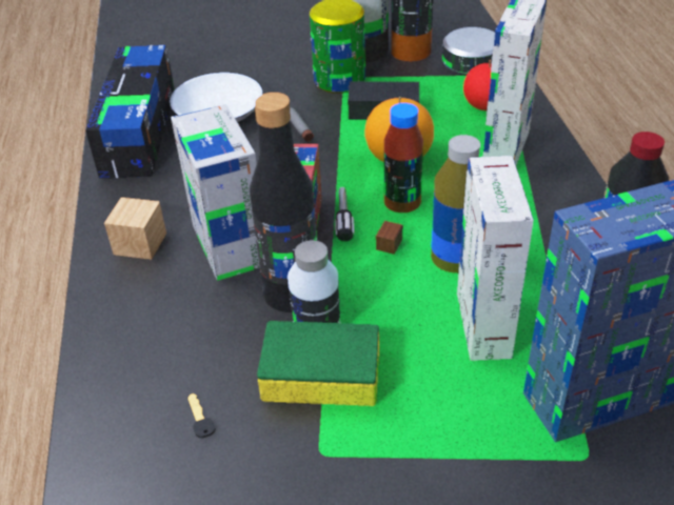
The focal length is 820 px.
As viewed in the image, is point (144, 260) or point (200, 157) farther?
point (144, 260)

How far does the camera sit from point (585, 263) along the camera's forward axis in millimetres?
589

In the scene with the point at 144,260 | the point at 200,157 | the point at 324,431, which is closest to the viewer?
the point at 324,431

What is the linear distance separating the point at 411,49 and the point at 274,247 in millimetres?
539

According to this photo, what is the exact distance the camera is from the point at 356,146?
1.060 metres

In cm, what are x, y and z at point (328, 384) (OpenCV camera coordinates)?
(-0.8, 11.8, 73.3)

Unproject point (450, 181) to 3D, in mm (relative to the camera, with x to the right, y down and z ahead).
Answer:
(111, -70, 809)

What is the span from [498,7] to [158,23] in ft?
5.631

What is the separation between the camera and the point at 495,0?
282.1 cm

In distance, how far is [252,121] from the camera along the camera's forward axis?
3.659ft

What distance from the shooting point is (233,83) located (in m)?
1.158

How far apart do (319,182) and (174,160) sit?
0.217 meters

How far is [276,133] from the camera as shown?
71.7 centimetres

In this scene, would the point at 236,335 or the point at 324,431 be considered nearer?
the point at 324,431

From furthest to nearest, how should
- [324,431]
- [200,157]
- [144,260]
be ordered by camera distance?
1. [144,260]
2. [200,157]
3. [324,431]

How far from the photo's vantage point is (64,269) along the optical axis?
74.04 inches

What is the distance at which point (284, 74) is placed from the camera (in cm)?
120.7

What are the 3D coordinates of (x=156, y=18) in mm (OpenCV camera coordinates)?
(-299, -388, 1362)

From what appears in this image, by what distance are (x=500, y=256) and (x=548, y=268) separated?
2.33 inches

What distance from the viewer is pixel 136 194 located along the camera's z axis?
3.294ft

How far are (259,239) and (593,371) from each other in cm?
32.7

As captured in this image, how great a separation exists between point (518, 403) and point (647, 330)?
14.6 centimetres
